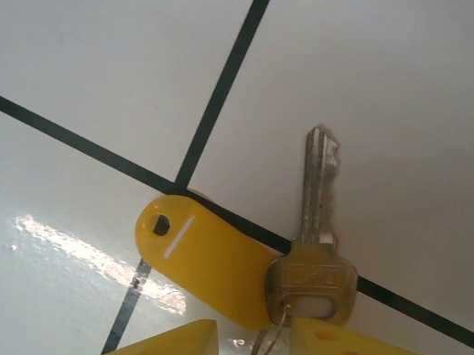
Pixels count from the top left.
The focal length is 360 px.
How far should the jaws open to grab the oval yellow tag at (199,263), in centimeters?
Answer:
2.2 cm.
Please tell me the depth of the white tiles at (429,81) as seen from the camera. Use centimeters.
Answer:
8.5 cm.
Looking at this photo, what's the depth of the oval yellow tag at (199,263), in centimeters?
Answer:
9.9 cm.
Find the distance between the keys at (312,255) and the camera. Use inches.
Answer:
3.7 in.
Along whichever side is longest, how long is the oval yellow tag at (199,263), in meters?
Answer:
0.040 m.
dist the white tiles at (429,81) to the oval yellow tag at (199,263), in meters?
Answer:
0.074 m.
